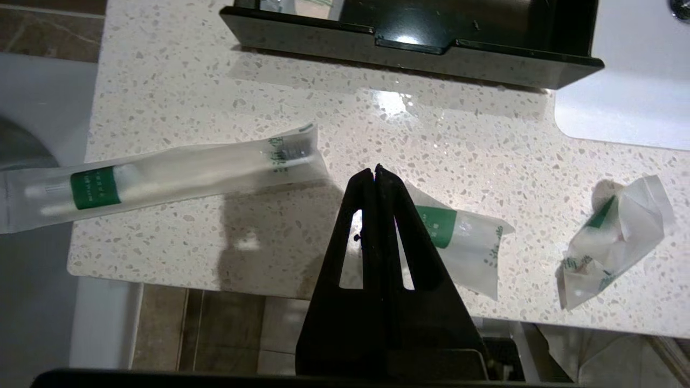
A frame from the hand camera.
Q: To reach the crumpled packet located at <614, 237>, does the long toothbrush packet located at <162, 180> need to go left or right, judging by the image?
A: Right.
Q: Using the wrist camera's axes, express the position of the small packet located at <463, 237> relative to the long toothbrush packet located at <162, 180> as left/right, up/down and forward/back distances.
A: Right by 18.2 centimetres, then down by 3.3 centimetres, then back by 2.5 centimetres.
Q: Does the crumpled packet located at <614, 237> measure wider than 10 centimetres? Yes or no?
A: No.
